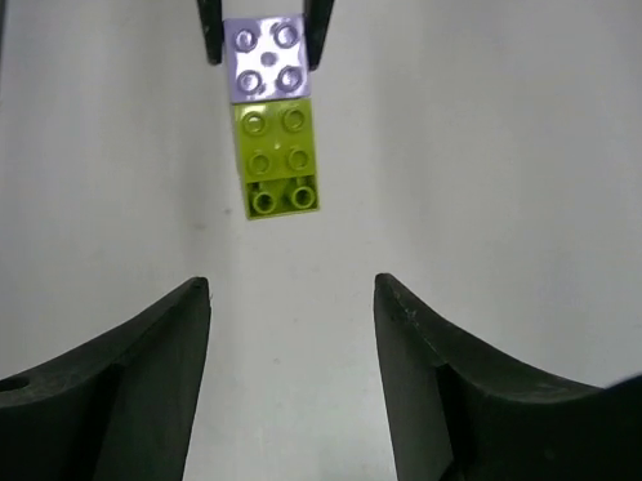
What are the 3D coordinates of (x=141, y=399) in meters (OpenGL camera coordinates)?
(-0.032, -0.028, -0.091)

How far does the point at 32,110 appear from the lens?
0.449 meters

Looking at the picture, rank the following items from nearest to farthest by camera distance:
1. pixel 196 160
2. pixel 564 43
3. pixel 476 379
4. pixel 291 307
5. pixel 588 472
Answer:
1. pixel 588 472
2. pixel 476 379
3. pixel 291 307
4. pixel 196 160
5. pixel 564 43

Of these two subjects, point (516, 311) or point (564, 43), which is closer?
point (516, 311)

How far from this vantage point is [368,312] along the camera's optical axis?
0.414m

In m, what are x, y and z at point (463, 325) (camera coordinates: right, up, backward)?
(0.114, -0.068, -0.414)

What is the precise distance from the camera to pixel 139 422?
9.0 cm

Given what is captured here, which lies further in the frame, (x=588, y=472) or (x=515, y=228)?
(x=515, y=228)

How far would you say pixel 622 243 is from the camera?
0.434 meters

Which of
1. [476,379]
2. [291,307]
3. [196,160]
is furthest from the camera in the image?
[196,160]

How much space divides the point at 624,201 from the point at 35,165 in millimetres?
515

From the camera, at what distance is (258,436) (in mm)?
389

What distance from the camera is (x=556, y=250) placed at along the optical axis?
0.431 m

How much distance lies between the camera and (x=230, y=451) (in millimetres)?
386

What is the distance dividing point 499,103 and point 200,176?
277mm

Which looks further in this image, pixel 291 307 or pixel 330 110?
pixel 330 110

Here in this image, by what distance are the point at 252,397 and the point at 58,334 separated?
0.534ft

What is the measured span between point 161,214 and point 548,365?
33.8cm

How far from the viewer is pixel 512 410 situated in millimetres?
54

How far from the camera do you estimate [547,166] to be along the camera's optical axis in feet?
1.474

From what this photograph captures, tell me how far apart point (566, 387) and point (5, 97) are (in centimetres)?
52.0

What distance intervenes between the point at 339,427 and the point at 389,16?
373mm

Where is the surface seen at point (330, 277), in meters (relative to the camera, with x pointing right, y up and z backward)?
(0.008, -0.030, -0.420)
